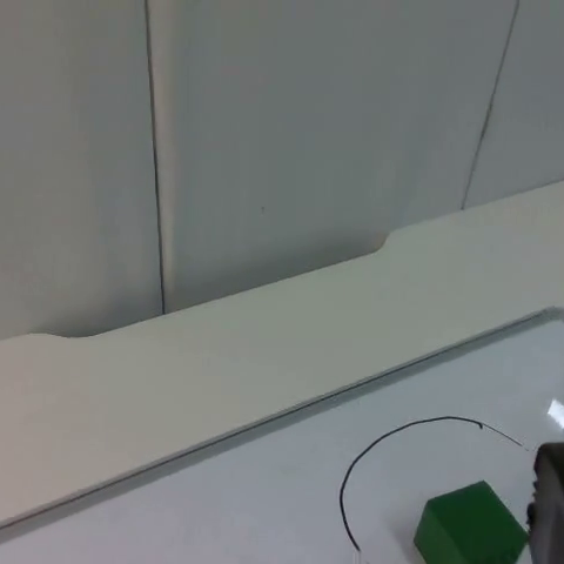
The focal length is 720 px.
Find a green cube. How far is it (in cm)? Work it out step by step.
Location: (467, 528)
Edges: (420, 522), (517, 522)
Span in pixels = 517 - 420 = 97 px
Physical span ≈ 6.4 cm
Distance from the camera = focal length * physical span / span in pixels = 720 * 6.4 / 97 = 47.5 cm
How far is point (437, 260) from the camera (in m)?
0.82
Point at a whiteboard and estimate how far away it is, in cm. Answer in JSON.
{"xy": [250, 498], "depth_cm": 54.0}
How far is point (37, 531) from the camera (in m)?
0.51
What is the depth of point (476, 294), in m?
0.77
